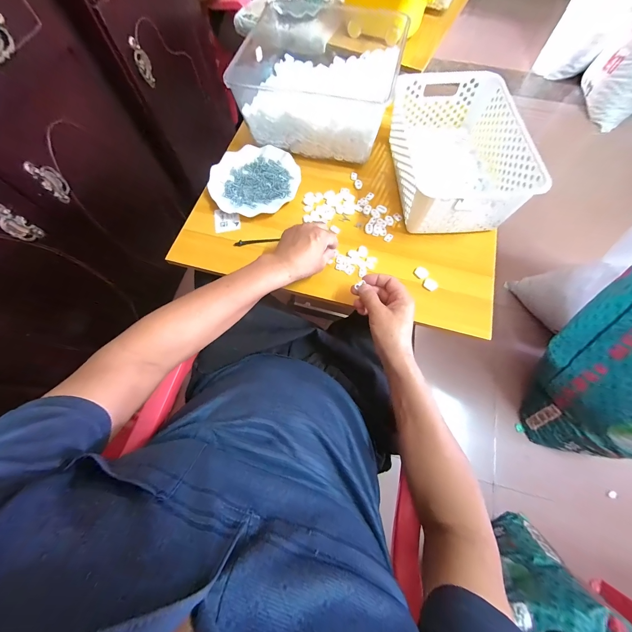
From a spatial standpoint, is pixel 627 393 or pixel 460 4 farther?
pixel 460 4

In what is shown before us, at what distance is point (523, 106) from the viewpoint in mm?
1491

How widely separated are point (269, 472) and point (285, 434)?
4.8cm

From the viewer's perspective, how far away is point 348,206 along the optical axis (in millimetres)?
543

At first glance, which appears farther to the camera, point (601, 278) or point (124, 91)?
point (601, 278)

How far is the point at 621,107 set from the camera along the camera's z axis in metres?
1.234

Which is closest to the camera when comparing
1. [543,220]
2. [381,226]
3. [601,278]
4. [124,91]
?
[381,226]

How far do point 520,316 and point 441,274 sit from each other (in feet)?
2.271

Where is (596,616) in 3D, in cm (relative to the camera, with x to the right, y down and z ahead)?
(50.9, 54.6, 48.8)

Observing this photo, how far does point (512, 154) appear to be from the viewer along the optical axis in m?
0.474

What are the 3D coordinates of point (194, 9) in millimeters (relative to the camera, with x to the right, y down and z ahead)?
(-333, -838, 735)

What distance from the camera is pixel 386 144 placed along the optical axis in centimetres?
60.7

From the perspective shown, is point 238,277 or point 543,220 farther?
point 543,220

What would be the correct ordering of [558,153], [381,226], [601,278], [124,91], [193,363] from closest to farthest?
1. [193,363]
2. [381,226]
3. [124,91]
4. [601,278]
5. [558,153]

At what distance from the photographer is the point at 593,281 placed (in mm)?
816

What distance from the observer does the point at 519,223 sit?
1.754m

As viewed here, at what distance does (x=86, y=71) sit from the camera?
0.578 meters

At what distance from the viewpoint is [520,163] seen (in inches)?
18.10

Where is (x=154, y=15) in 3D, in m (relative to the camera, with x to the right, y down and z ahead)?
(-0.396, -0.739, 0.660)

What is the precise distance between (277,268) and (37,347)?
60.2 centimetres

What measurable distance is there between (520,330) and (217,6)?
1453 millimetres

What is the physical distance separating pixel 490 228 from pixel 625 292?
0.314m

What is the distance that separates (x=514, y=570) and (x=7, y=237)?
118.7 cm
